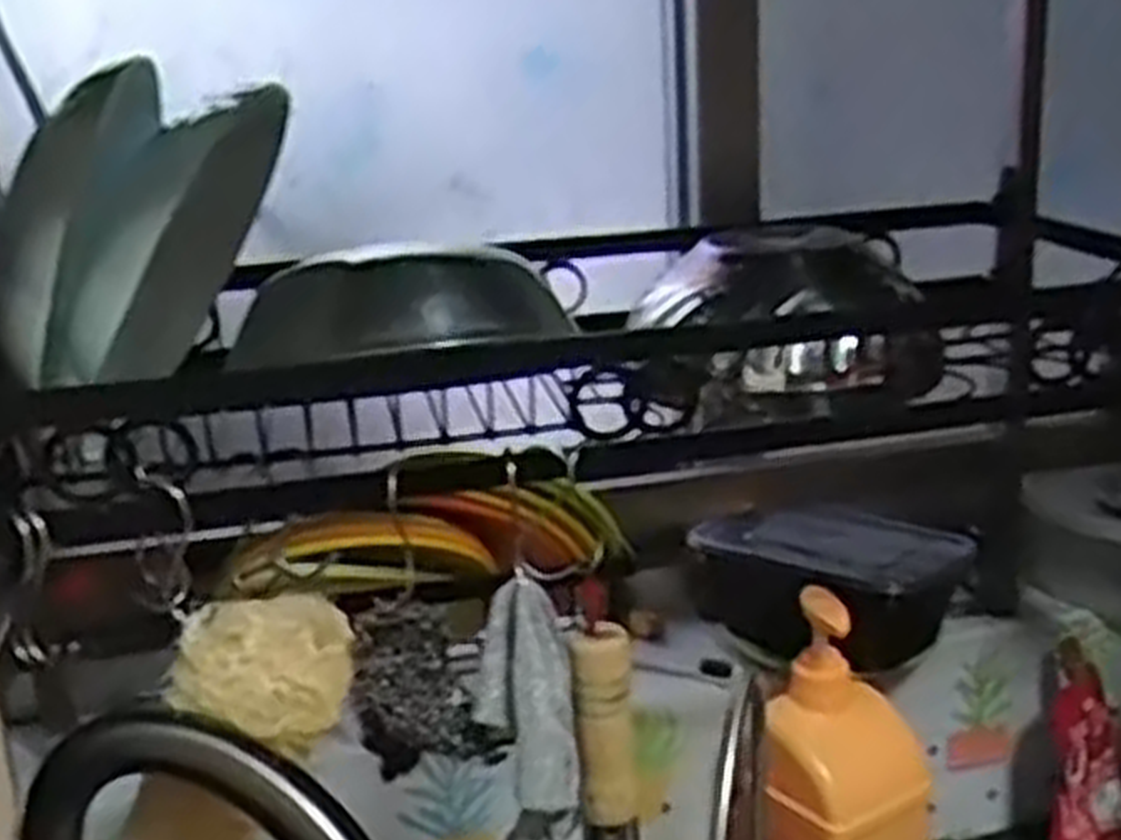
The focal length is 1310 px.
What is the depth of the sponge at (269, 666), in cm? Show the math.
Edge pixels: (167, 673), (354, 673)
Actual size ≈ 8.3 cm
Apparent size = 354 - 167 = 187 px
Distance from the camera = focal length * actual size / apparent size = 1310 * 8.3 / 187 = 58.1 cm
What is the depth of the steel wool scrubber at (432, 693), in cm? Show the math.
Edge pixels: (394, 599), (393, 780)
Actual size ≈ 8.1 cm
Apparent size = sqrt((394 - 393)^2 + (780 - 599)^2) = 181 px
Distance from the camera = focal length * actual size / apparent size = 1310 * 8.1 / 181 = 58.6 cm
